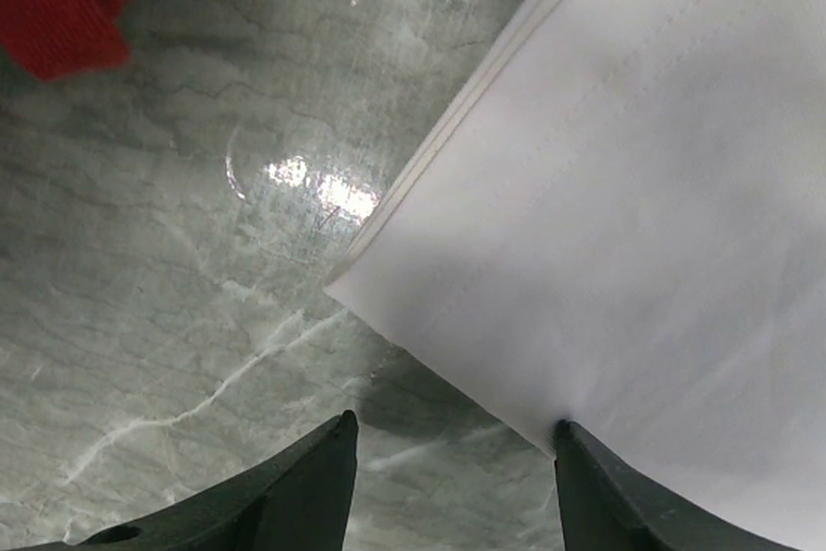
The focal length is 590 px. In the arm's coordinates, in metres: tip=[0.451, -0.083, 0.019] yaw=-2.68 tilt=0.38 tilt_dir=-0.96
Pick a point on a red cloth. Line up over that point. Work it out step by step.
Red cloth: pixel (57, 35)
Spot straight below the gripper: (457, 416)
Gap right in the image ≈ -0.043 m
Gap up in the image ≈ 0.088 m
Image right, in the arm's axes = (cos(yaw), sin(yaw)) = (cos(-2.68), sin(-2.68)) = (-0.895, -0.445)
Image up, in the arm's axes = (-sin(yaw), cos(yaw)) = (0.445, -0.895)
Move = gap right × image right + gap up × image up = -0.043 × (-0.895, -0.445) + 0.088 × (0.445, -0.895) = (0.078, -0.060) m
Target = tip + move = (0.451, -0.083) + (0.078, -0.060) = (0.529, -0.143) m
Distance to move = √(0.078² + (-0.060)²) = 0.098 m
Lined up already (within 0.02 m)? 0.098 ≥ 0.02, so no
